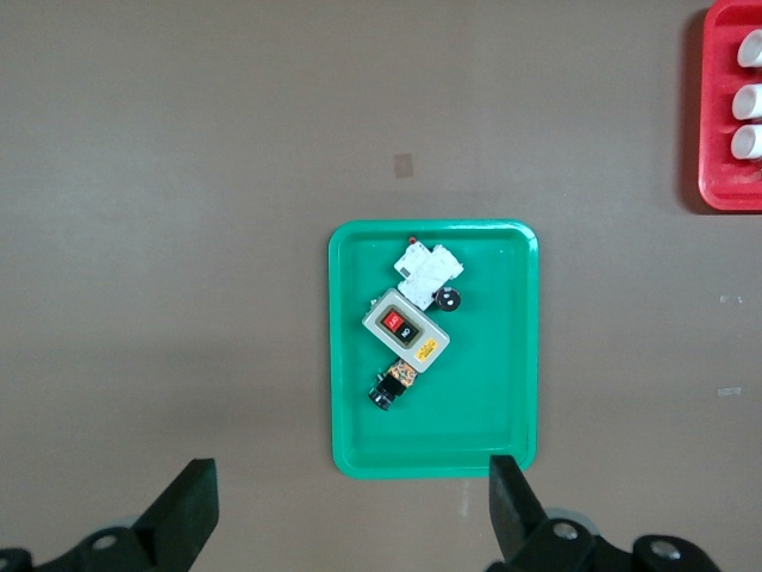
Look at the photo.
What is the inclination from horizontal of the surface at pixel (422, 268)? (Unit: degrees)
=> 2
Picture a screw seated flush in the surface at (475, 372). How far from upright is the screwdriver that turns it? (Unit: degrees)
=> 1
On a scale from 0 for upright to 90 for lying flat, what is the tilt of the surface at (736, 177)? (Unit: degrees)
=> 88
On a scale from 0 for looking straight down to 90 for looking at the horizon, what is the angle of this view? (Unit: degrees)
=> 4
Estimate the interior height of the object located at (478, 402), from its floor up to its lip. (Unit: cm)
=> 3
